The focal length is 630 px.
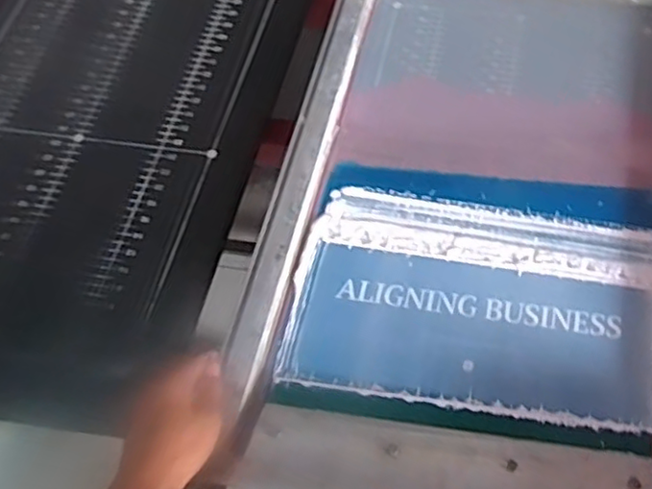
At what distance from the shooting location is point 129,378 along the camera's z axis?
68.6 cm

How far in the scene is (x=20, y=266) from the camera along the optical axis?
76.1 centimetres

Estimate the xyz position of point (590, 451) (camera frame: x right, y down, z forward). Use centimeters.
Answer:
(22.8, 17.9, 50.9)

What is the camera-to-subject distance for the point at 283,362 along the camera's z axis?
2.081 feet

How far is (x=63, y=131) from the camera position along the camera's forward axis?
2.659 ft

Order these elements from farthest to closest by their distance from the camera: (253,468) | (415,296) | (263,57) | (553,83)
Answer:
(263,57) → (553,83) → (415,296) → (253,468)

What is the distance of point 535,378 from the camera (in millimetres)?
570

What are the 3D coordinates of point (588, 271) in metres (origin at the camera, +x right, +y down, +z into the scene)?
(0.265, 0.027, 0.594)

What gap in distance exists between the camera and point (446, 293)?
62.3 centimetres

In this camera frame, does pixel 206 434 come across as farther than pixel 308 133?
No

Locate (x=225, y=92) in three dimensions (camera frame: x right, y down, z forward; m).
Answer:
(-0.108, -0.180, 0.794)

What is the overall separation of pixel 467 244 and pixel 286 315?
0.194m

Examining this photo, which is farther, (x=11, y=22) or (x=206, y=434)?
(x=11, y=22)

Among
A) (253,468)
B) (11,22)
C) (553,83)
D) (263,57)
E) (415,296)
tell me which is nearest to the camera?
(253,468)

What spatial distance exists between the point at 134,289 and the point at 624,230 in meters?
0.510

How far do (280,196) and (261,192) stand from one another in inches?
2.75

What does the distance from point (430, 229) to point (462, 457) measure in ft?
0.777

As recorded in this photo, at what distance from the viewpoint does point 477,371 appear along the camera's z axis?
58.3 cm

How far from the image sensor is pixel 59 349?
70.8 cm

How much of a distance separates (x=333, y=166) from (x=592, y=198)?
0.288 meters

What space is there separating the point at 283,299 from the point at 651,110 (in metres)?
0.452

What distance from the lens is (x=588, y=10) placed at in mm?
722
